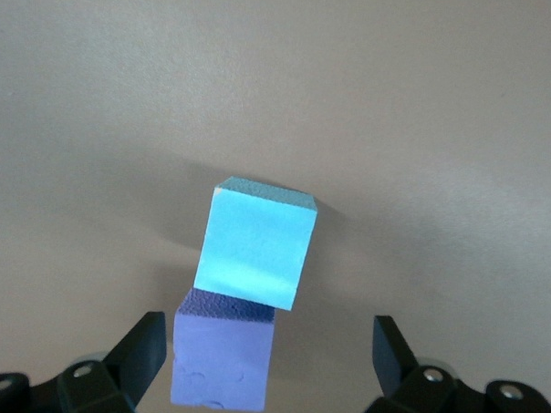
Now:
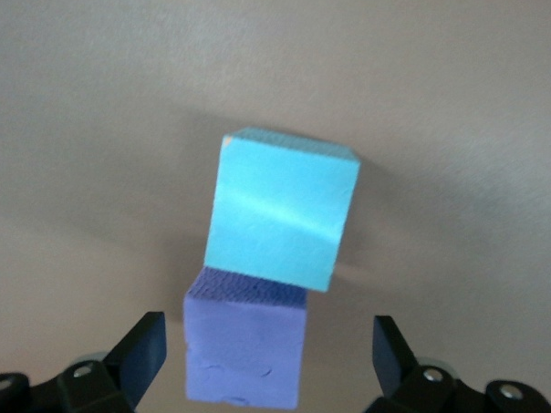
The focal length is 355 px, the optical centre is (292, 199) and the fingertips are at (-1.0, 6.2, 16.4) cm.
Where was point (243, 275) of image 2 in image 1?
[224, 296]
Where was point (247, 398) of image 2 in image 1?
[222, 402]
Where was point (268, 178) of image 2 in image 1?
[248, 220]
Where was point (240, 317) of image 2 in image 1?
[220, 331]
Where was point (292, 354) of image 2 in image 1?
[261, 362]
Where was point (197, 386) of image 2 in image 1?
[181, 391]
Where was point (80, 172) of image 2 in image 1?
[87, 206]
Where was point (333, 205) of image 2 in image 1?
[297, 242]
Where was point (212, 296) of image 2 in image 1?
[198, 313]
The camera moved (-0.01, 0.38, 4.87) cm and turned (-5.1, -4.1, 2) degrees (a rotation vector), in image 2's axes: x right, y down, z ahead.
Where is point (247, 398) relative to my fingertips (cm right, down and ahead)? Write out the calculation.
Same point in image 1: (222, 402)
Lens distortion: small
Corrected for the turn = (222, 402) rotated by (5.1, 4.1, -2) degrees = (257, 362)
Disparity in y = 362 − 398 = -36 px
Pixels from centre = 362 − 199 = 163 px
Depth = (focal length × move down − pixels from centre × move ahead) / disparity = (355 × 0.38 − 163 × 4.87) / (-36) = (134.9 − 793.81) / (-36) = -658.91 / (-36) = 18.3 cm
Right of the camera = (x − centre x) × depth / focal length = (247 − 292) × 18.3 / 355 = -2.3 cm
Down from the camera = (y − centre y) × depth / focal length = (398 − 199) × 18.3 / 355 = 10.3 cm
Offset = (right, down, depth) − fingertips = (-2.3, 10.3, 18.3) − (-1.0, 6.2, 16.4) = (-1.3, 4.1, 1.9) cm
If I closed now, would that point be between the fingertips? no
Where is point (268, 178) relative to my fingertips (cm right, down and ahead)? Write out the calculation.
Same point in image 1: (248, 220)
Lens distortion: small, but the point shifts too little to triangulate reliably
Depth ≈ 15.2 cm
Right of the camera = (x − centre x) × depth / focal length = (268 − 292) × 15.2 / 355 = -1.0 cm
Down from the camera = (y − centre y) × depth / focal length = (178 − 199) × 15.2 / 355 = -0.9 cm
Offset = (right, down, depth) − fingertips = (-1.0, -0.9, 15.2) − (-1.0, 6.2, 16.4) = (0.0, -7.1, -1.2) cm
If I closed now, would that point be between the fingertips? no
